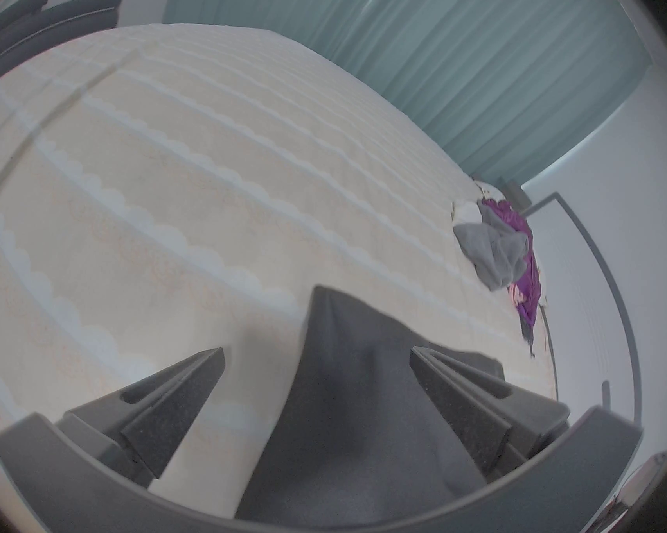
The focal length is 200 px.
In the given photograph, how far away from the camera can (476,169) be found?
4.243 ft

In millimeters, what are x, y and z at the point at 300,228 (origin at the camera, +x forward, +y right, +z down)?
(168, -28, -33)

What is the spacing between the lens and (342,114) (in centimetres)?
35.3

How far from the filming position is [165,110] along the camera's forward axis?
0.134 metres

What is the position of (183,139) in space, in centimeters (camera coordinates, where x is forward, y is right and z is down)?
(13.7, -13.8, -11.7)

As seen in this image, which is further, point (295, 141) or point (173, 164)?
point (295, 141)

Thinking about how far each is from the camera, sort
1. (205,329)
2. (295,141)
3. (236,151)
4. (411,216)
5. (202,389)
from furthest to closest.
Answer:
(411,216)
(295,141)
(236,151)
(205,329)
(202,389)

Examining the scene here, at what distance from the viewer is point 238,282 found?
0.123 meters

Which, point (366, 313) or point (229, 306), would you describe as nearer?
point (229, 306)

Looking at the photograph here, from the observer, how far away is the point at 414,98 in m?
1.013

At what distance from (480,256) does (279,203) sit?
37.1cm

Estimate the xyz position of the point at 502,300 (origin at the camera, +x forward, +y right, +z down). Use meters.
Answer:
(0.410, 0.411, 0.086)

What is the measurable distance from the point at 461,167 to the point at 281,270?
173.7cm

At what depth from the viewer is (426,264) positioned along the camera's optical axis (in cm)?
25.6

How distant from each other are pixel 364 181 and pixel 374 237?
0.095 m

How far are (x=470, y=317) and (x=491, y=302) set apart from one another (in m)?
0.143

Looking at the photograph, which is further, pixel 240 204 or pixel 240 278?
pixel 240 204

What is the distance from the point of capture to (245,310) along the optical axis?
11.8 cm

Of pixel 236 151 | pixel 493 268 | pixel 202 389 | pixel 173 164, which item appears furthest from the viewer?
pixel 493 268

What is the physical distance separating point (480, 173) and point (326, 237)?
69.74 inches

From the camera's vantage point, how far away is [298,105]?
0.274 metres

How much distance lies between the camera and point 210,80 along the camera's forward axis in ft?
0.621

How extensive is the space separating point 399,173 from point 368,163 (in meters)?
0.088
